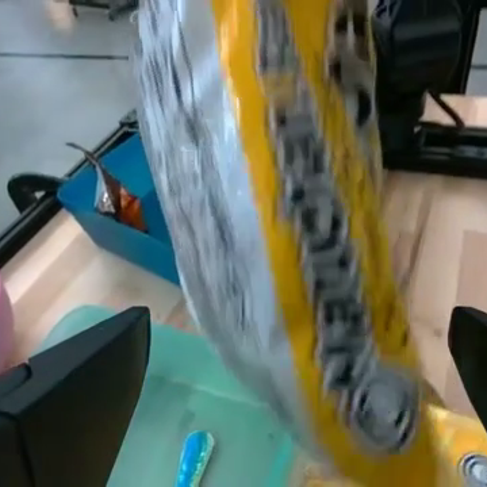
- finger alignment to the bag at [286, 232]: 6 millimetres left, 35 millimetres up
